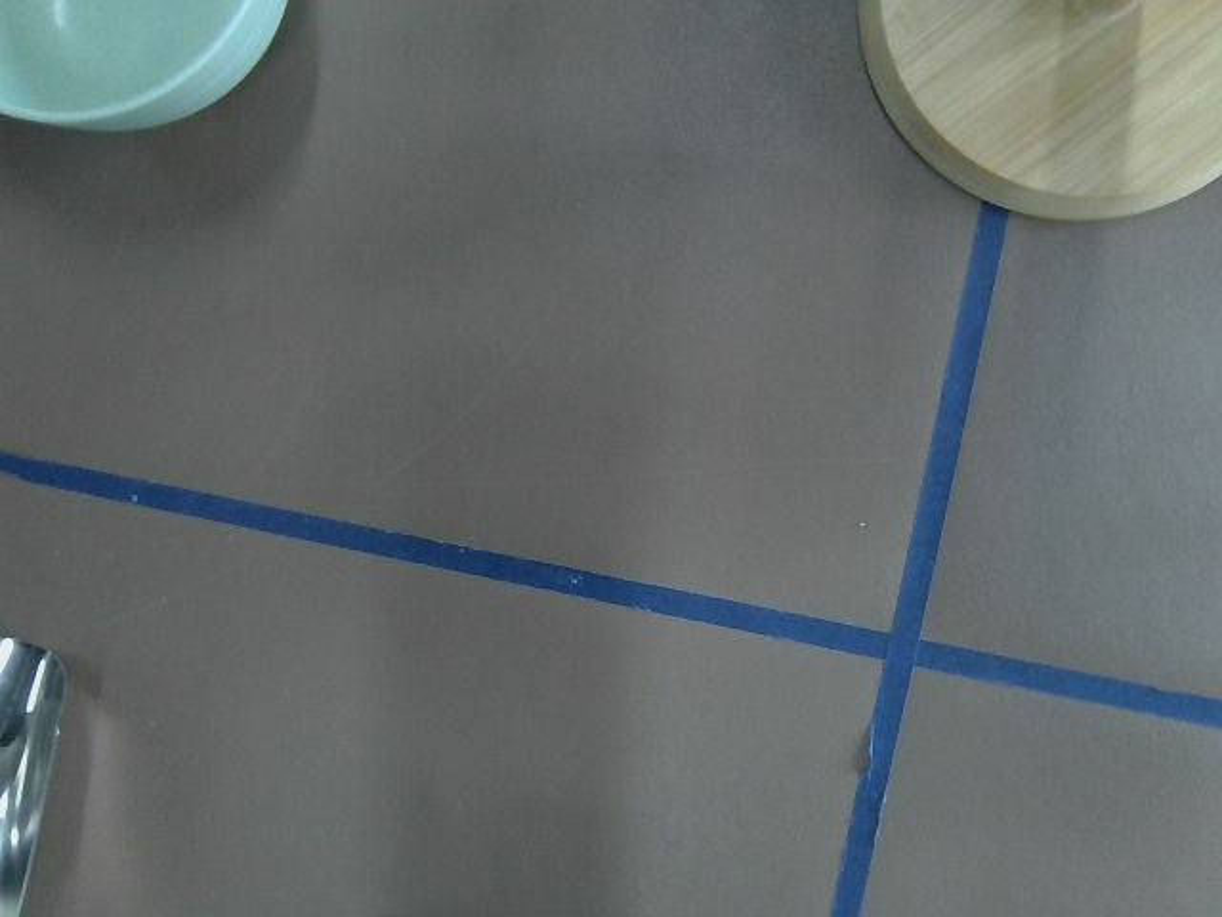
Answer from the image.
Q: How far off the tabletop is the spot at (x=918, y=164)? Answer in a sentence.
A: Its height is 0.0 cm.
